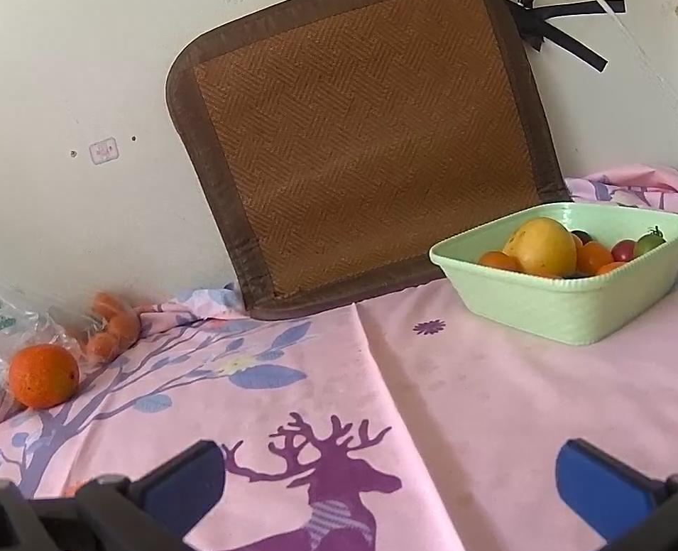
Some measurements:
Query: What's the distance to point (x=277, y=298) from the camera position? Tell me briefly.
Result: I'd estimate 55.5 cm.
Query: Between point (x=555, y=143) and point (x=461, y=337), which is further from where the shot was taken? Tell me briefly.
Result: point (x=555, y=143)
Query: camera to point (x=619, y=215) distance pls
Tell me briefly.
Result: About 42.0 cm.
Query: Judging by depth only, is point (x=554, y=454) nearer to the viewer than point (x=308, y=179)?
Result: Yes
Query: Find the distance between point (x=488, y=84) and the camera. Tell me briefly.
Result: Depth: 54.7 cm.
